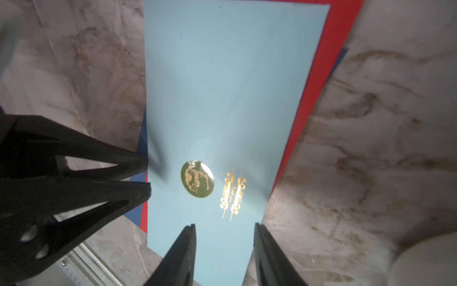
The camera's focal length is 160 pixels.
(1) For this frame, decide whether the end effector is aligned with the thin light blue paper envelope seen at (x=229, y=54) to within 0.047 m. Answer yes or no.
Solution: No
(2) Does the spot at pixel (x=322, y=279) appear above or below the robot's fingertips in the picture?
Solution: Below
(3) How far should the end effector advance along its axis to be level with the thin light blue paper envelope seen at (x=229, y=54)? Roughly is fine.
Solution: 2 in
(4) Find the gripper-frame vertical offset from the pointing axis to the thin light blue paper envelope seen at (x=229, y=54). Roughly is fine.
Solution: 4 in up
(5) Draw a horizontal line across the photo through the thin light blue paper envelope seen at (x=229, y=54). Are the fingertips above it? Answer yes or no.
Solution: No
